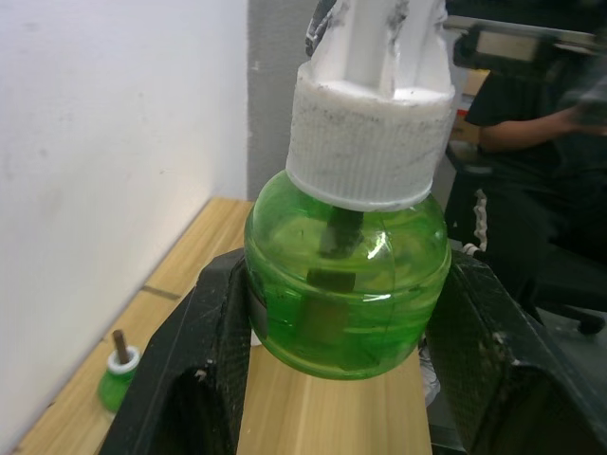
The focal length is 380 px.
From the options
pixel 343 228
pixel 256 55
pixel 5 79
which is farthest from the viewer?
pixel 256 55

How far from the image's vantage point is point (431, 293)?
6.9 centimetres

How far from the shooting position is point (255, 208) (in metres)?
0.07

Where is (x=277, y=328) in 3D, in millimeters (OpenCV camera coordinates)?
(-5, 20, 72)

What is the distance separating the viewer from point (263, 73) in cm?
66.3

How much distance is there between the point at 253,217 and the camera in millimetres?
72

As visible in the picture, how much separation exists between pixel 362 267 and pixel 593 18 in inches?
3.63

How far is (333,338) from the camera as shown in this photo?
2.71 inches

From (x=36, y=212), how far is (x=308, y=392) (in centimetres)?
24.6

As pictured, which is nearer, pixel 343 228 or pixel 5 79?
pixel 343 228

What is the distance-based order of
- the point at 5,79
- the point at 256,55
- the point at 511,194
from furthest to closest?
the point at 511,194, the point at 256,55, the point at 5,79

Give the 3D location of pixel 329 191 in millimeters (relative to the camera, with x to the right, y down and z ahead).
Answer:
(4, -6, 59)

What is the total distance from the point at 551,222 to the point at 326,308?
0.98 m

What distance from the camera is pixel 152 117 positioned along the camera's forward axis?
385 millimetres

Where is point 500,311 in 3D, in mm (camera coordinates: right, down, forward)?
(34, 15, 64)

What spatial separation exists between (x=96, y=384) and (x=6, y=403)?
6.4cm

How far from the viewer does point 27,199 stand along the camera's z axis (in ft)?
0.80

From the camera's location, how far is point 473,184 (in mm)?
903

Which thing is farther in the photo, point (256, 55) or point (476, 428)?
point (256, 55)

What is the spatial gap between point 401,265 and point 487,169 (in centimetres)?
94.1

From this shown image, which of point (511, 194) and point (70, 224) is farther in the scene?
point (511, 194)

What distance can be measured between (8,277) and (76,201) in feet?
0.25

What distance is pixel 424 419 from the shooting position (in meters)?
0.30
